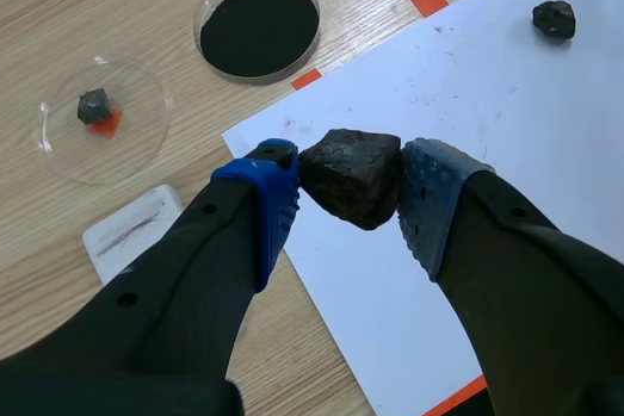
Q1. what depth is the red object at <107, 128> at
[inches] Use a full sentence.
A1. The camera's distance to the red object at <107, 128> comes out to 12.6 in.

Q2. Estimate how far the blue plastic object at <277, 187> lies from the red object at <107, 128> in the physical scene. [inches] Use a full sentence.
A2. The red object at <107, 128> and the blue plastic object at <277, 187> are 9.3 in apart.

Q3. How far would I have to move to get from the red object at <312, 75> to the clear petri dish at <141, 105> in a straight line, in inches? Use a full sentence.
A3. The distance of the red object at <312, 75> from the clear petri dish at <141, 105> is about 4.7 in.

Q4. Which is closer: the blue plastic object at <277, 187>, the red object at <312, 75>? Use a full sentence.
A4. Of the blue plastic object at <277, 187> and the red object at <312, 75>, the one in front from the camera's view is the blue plastic object.

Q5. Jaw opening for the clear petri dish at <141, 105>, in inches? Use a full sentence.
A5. Width-wise, the clear petri dish at <141, 105> comes in at 3.6 in.

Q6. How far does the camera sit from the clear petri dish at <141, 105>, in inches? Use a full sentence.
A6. The clear petri dish at <141, 105> appears at a camera distance of 12.7 in.

